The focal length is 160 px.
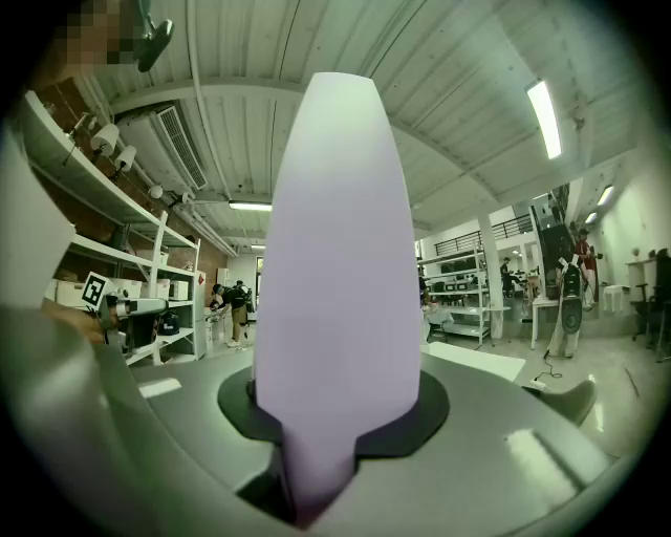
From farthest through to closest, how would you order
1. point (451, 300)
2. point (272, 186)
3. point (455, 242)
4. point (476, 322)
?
point (455, 242), point (451, 300), point (476, 322), point (272, 186)

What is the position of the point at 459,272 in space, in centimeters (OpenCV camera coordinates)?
(258.6, 21.3, 282.7)

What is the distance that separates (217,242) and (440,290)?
239.57 inches

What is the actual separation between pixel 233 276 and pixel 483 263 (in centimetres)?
721.8

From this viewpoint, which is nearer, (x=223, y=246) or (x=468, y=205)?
(x=468, y=205)

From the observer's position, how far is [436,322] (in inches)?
106.53

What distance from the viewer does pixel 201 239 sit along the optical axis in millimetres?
3386

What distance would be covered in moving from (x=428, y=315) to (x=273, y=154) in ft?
11.993

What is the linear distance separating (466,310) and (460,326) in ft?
1.608

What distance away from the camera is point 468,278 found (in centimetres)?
287.4

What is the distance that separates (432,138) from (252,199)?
2.915 m

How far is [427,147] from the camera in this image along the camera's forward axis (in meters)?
1.417

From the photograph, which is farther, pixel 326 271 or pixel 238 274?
pixel 238 274

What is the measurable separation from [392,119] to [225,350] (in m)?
4.638

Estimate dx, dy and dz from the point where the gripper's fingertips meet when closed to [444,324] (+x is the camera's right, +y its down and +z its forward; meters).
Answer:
(2.302, 1.278, 2.760)

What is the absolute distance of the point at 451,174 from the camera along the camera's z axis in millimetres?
2043

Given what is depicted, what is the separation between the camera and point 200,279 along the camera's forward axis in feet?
7.489

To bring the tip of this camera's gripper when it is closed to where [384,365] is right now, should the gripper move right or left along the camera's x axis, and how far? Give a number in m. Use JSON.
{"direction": "right", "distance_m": 0.023}

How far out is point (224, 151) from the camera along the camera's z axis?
1565mm

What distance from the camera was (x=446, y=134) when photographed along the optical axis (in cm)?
135.7

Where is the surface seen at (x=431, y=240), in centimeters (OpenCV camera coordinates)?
(568.4, -126.7, 858.9)

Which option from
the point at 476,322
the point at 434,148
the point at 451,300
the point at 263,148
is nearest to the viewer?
the point at 434,148

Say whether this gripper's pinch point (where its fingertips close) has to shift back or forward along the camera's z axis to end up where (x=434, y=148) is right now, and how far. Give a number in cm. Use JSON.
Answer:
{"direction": "forward", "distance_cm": 133.5}

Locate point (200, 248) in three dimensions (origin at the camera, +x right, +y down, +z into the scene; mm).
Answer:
(-3454, -356, 3339)

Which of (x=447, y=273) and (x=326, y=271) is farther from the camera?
(x=447, y=273)

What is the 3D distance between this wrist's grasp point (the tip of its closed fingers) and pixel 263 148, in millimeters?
2313

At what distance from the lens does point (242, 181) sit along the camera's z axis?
222.2cm
